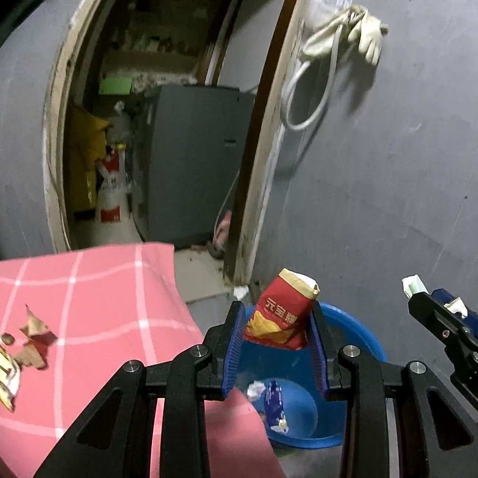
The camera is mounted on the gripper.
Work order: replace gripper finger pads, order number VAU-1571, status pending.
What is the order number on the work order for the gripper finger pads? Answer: VAU-1571
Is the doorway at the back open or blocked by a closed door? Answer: The doorway is open, and the room beyond it can be seen.
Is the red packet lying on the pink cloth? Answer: No, it is held between the gripper's fingers.
Planning a pinch grasp on the red snack packet located at (x=283, y=315): how wide is it in millimetres? Roughly is fine. Answer: 26
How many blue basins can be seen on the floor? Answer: One basin.
